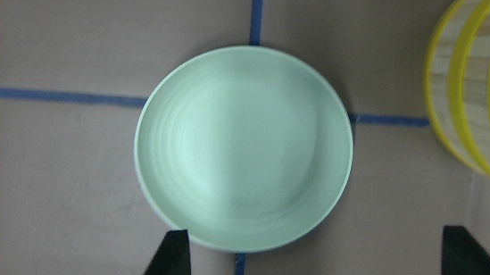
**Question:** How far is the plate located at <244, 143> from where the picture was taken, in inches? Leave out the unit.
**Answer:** 15.9

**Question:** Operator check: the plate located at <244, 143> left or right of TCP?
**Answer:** left

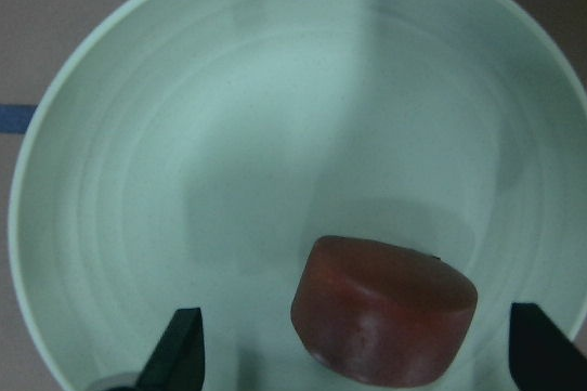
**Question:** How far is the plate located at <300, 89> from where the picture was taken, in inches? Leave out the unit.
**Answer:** 6.7

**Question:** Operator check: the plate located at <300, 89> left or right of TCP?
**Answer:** left

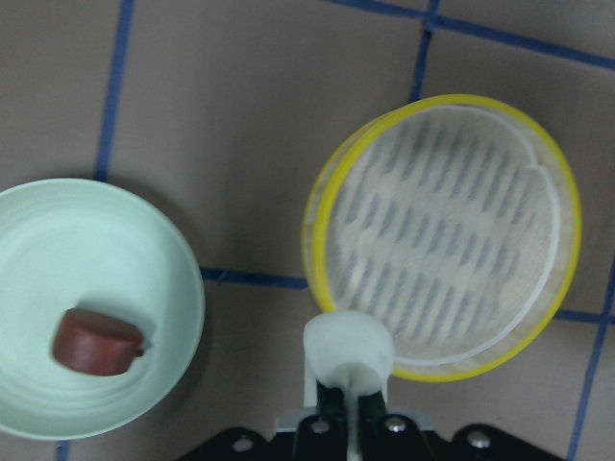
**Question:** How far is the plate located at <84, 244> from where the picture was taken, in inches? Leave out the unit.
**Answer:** 13.0

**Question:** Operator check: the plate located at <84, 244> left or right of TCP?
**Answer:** left

